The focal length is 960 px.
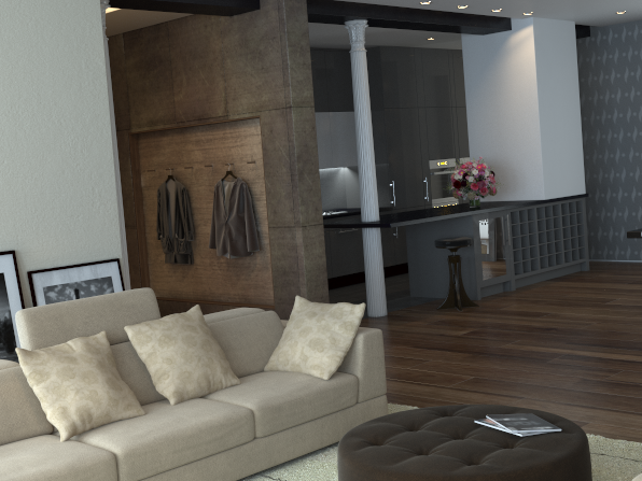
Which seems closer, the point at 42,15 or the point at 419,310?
the point at 42,15

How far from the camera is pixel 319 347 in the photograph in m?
5.26

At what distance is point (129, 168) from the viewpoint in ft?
31.8

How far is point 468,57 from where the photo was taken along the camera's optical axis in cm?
1128

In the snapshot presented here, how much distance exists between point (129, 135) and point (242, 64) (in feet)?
6.19

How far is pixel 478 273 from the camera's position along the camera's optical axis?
9.95 m

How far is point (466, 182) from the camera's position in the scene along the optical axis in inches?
404

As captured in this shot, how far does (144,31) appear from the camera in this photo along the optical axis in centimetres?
926

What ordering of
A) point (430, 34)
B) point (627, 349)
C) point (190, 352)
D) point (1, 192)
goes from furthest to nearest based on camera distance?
point (430, 34), point (627, 349), point (1, 192), point (190, 352)

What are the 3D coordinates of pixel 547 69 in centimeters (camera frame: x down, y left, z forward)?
(-196, -259, 1085)

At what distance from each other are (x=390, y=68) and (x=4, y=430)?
8.89m

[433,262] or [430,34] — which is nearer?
[433,262]

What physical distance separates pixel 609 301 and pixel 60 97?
18.2ft

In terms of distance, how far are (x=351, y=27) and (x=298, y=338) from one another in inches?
183

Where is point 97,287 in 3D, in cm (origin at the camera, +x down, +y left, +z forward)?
(32, 154, 658)

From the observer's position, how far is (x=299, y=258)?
8.08 meters

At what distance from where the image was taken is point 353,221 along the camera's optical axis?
31.6 feet

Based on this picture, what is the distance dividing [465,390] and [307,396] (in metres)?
1.64

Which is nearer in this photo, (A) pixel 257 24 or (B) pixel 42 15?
(B) pixel 42 15

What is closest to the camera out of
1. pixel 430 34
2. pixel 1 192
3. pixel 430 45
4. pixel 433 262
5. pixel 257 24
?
pixel 1 192

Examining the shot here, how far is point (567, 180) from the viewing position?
1114 cm

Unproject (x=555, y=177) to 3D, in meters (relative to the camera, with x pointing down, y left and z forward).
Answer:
(-0.73, -2.69, 10.96)

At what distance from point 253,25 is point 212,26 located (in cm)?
55
